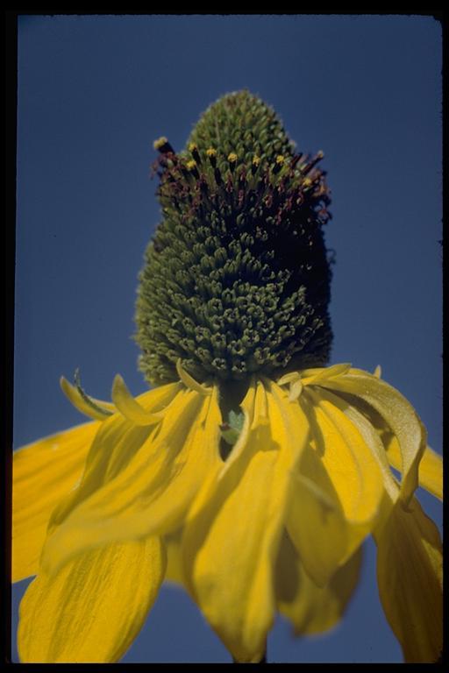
Question: Given the green cone and pixel <232, 559>, return the one closer to the camera.
Answer: Pixel <232, 559>

Question: What depth would a depth sensor at the camera report for pixel <167, 266> in centimetres? No need to be exact.
Answer: 16 cm

Question: Judge whether the yellow flower @ <227, 434> lies more than 20 cm away from the camera.
Answer: No

Question: Give an estimate of the distance between the green cone @ <236, 251> and the yellow petal @ <245, 527>. Measure in centimetres. No need to be exact.
Answer: 5 cm

Question: For this image, determine the depth of the yellow petal @ <245, 527>. Measure in centimetres. No need to be exact.
Answer: 13 cm

Question: Tell me the distance from the viewpoint to pixel <183, 421>. Measure in centimetres. No need to be exact.
Answer: 15 cm

Question: Pixel <262, 305> is how far from the camera in centimetres? No need to be exact.
Answer: 15 cm

